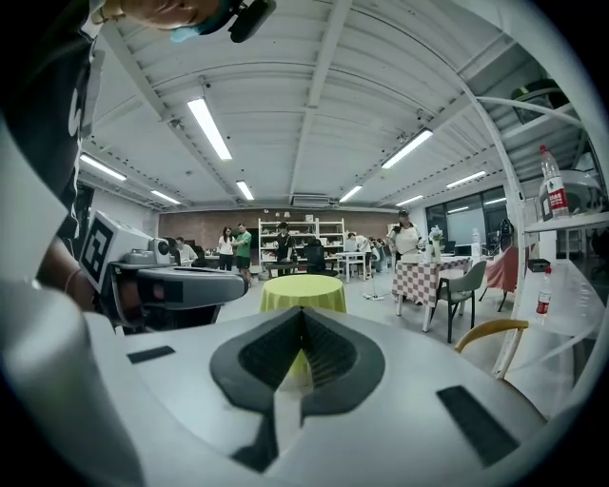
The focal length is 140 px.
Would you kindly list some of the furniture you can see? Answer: Tables, chairs and shelves
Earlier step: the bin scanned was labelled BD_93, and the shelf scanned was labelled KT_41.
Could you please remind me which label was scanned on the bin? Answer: BD_93
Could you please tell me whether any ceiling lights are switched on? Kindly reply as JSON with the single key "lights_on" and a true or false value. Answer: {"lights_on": true}
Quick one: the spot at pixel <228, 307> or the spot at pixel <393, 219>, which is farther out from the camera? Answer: The spot at pixel <393, 219>
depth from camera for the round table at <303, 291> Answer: 0.90 m
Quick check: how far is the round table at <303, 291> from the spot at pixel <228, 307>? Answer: 1.99 m
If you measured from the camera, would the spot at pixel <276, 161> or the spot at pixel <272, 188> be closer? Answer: The spot at pixel <276, 161>
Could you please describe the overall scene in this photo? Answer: This is a wide, fisheye view of a large indoor room with a white ceiling and long strip lights. Dark gripper fingers are in the foreground, with tables, chairs and shelves beyond them. Several people are standing or sitting around the room, and part of a person is visible close by at the upper left.
